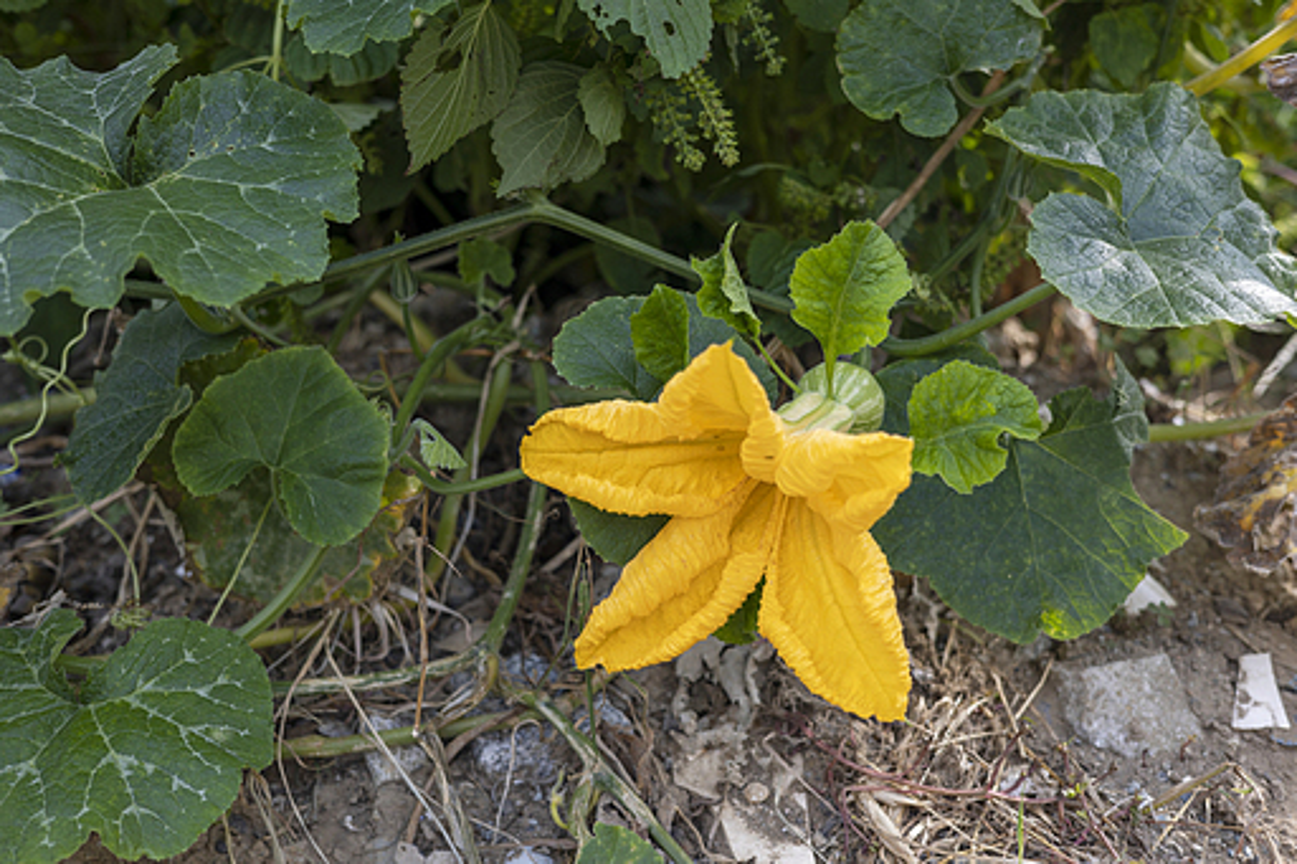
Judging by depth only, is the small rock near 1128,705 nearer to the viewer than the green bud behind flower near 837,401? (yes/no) no
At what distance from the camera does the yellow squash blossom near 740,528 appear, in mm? 491 mm
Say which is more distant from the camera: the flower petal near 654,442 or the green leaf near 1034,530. the green leaf
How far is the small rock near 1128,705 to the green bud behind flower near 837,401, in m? 0.210 m
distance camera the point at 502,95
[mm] 560 mm
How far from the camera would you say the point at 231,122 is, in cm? 51.8 cm
